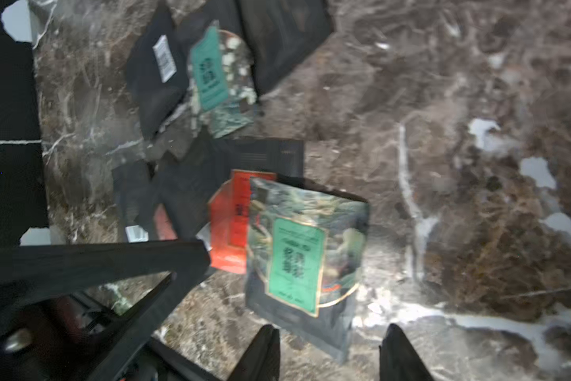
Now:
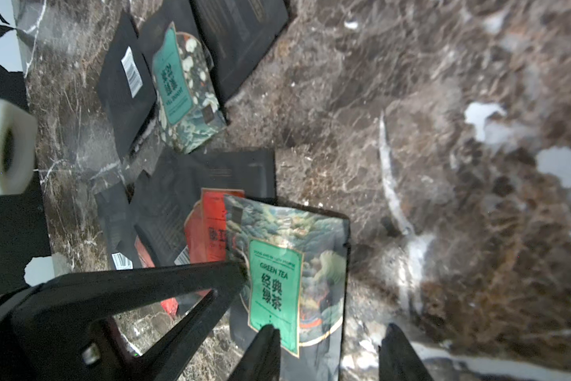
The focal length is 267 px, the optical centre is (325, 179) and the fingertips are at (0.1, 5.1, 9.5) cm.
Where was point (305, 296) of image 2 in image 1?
[327, 266]
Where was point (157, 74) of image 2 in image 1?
[194, 64]
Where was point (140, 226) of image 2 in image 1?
[166, 200]
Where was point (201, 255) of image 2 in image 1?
[224, 229]
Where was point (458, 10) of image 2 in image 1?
[470, 46]
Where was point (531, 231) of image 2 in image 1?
[512, 218]
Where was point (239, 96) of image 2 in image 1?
[274, 93]
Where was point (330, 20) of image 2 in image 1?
[365, 39]
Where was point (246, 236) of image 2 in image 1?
[270, 214]
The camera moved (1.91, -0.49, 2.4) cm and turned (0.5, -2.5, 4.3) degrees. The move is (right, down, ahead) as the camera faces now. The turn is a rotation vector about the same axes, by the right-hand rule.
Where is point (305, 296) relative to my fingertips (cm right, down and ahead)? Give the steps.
Match in image 1: (327, 266)
Lens distortion: small
Corrected for the turn = (327, 266) rotated by (-0.5, 2.5, -4.3) degrees = (345, 268)
Shift in x = 345 - 305 = 40 px
Pixels from centre = 345 - 325 = 20 px
Depth = (focal length * move right - pixels from centre * move ahead) / shift = (267 * 1.91 - 20 * 2.4) / 40 = (509.97 - 48) / 40 = 461.97 / 40 = 11.5 cm
Right of the camera ~ -0.9 cm
Down from the camera ~ 4.7 cm
Offset = (right, down, depth) - fingertips = (-0.9, 4.7, 11.5) - (0.1, 5.1, 9.5) = (-1.0, -0.4, 2.0) cm
Would the fingertips close on that exact spot? no
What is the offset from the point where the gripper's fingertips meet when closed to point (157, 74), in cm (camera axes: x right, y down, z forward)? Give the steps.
Match in image 1: (194, 64)
Lens distortion: small
Corrected for the turn = (194, 64) rotated by (-0.5, 2.5, -4.3) degrees = (201, 79)
Shift in x = 201 - 157 = 44 px
Pixels from centre = 201 - 325 = -124 px
Depth = (focal length * move right - pixels from centre * move ahead) / shift = (267 * 1.91 - (-124) * 2.4) / 44 = (509.97 - (-297.6)) / 44 = 807.57 / 44 = 18.4 cm
Right of the camera ~ -11.6 cm
Down from the camera ~ -6.7 cm
Offset = (right, down, depth) - fingertips = (-11.6, -6.7, 18.4) - (0.1, 5.1, 9.5) = (-11.7, -11.8, 8.9) cm
Would the fingertips close on that exact spot? no
